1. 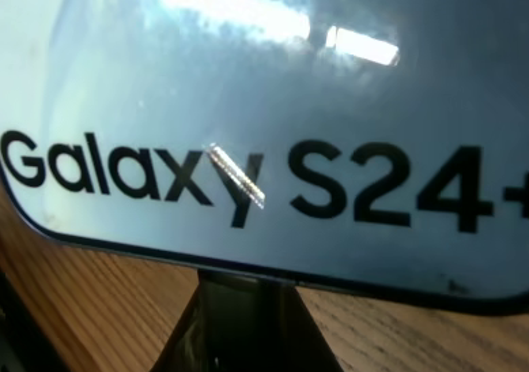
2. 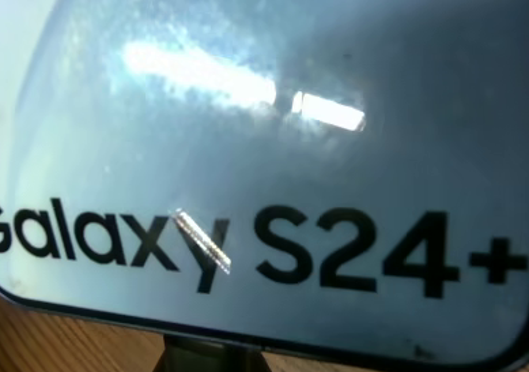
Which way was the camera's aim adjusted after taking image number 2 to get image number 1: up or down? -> Down
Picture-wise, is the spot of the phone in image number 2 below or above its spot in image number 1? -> Below
